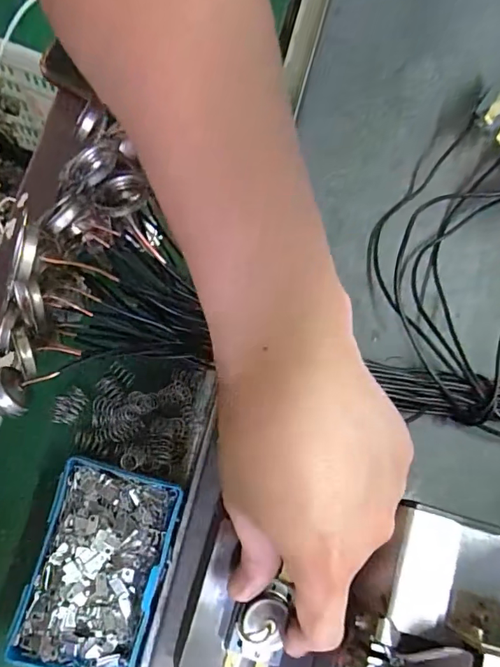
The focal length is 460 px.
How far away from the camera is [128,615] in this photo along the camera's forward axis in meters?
0.242

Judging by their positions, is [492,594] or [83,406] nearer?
[492,594]

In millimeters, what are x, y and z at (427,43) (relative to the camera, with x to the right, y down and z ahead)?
(126, -206, 377)

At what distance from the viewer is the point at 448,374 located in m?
0.290

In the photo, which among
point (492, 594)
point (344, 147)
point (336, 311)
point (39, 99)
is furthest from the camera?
point (39, 99)

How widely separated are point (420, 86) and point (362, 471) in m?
0.305

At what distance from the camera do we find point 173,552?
25.0cm

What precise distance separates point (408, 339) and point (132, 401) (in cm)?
17.5

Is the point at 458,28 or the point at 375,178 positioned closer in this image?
the point at 375,178

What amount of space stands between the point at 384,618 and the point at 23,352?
194mm

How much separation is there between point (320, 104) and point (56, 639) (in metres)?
0.372

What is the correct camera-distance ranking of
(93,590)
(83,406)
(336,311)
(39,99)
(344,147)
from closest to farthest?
(336,311) < (93,590) < (83,406) < (344,147) < (39,99)

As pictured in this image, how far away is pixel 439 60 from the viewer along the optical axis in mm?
375

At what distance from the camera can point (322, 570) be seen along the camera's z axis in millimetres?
166

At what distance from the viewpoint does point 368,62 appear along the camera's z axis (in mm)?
357

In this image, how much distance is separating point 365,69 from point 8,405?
325mm

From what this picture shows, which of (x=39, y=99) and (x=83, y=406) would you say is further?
(x=39, y=99)

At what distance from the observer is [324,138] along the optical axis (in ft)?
1.081

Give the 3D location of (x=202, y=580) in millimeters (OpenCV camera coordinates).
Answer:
(-25, 127, 221)

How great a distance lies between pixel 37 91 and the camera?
32.22 inches

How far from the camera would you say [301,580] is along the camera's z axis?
0.172 meters

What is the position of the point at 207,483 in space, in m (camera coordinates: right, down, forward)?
(-0.026, 0.090, 0.260)

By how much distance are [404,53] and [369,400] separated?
0.974 feet
